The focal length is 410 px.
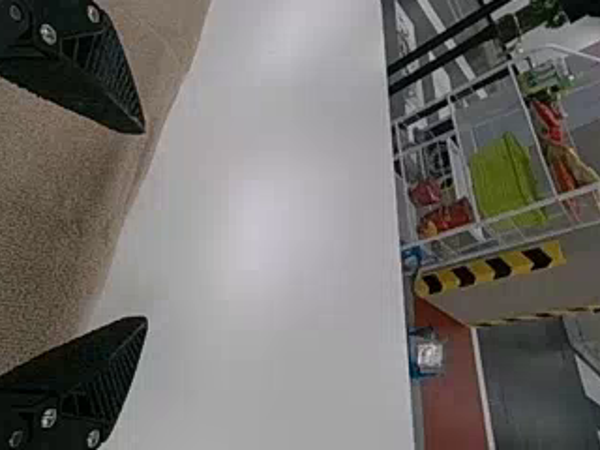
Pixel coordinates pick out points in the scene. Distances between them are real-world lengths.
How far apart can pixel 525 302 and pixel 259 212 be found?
2536mm

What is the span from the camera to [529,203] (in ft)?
4.879

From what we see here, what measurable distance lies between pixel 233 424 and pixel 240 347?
2.18 inches

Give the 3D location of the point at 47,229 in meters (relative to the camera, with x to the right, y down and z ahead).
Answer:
(-0.148, 0.003, 0.237)

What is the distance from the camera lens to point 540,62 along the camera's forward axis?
1.682 meters

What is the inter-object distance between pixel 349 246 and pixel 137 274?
0.899 feet

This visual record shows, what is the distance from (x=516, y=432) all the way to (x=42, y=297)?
12.247 feet

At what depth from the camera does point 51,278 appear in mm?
228

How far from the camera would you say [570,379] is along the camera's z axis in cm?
498.7

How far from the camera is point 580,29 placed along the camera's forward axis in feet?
22.542

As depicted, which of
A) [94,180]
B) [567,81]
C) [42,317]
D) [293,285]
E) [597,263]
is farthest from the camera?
[597,263]

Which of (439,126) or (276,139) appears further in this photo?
(439,126)

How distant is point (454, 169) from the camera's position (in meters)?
2.137

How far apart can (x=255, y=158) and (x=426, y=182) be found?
1.527 metres

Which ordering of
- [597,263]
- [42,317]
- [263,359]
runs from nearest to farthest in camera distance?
[42,317]
[263,359]
[597,263]

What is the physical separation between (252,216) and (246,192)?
0.025 meters

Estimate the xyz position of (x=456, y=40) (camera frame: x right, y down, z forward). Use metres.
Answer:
(2.576, -3.045, 6.636)

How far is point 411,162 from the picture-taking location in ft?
8.550

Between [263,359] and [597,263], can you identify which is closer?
[263,359]

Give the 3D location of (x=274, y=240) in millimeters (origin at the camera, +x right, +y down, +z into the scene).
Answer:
(-25, 15, 394)

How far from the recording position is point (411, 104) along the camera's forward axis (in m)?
3.647

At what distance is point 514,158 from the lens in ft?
5.233

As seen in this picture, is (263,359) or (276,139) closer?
(263,359)
